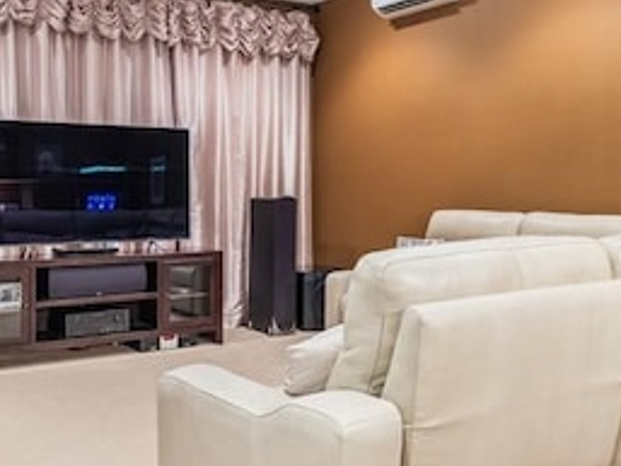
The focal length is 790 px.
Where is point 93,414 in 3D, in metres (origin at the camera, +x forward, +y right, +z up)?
(3.78, -1.03, -0.85)

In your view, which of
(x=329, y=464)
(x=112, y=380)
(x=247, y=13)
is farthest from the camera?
(x=247, y=13)

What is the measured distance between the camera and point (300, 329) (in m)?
5.94

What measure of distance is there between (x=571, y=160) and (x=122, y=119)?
121 inches

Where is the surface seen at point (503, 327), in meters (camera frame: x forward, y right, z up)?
(1.69, 0.41, -0.20)

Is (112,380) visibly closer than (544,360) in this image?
No

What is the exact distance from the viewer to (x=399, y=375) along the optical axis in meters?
1.61

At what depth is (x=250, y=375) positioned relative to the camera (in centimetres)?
458

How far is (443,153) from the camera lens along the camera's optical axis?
5.37 meters

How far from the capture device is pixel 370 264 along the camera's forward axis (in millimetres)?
1733

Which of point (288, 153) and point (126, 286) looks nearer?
point (126, 286)

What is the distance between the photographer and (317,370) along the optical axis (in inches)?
71.5

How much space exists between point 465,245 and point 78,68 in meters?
4.19

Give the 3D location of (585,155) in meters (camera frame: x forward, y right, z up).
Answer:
(4.43, 1.55, 0.44)

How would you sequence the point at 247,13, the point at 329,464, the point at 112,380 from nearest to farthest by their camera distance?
1. the point at 329,464
2. the point at 112,380
3. the point at 247,13

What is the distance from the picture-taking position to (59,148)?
5012 millimetres

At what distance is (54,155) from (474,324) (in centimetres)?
395

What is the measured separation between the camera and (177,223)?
5516 millimetres

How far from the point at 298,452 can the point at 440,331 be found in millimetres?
372

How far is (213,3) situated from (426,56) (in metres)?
1.70

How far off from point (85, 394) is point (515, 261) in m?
2.89

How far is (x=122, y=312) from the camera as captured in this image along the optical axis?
5.10m
